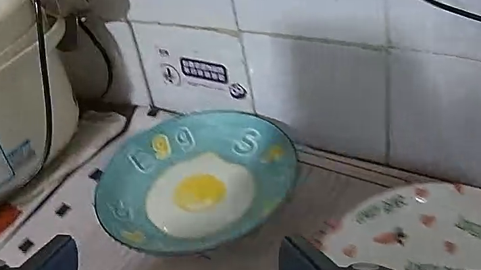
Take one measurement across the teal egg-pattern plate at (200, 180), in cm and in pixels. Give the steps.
True span ≈ 19.2 cm
Edges: (100, 222), (290, 141)
Span in the image = √((290 − 100)² + (222 − 141)²) = 207 px
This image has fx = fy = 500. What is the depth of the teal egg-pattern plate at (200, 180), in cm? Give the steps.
Depth = focal length × true span ÷ span in the image = 500 × 19.2 ÷ 207 = 46.4 cm
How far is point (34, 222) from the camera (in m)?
0.50
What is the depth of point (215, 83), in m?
0.53
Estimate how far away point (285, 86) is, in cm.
47.4
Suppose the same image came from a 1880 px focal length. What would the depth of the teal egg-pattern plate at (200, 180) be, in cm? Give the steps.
Depth = focal length × true span ÷ span in the image = 1880 × 19.2 ÷ 207 = 174.4 cm
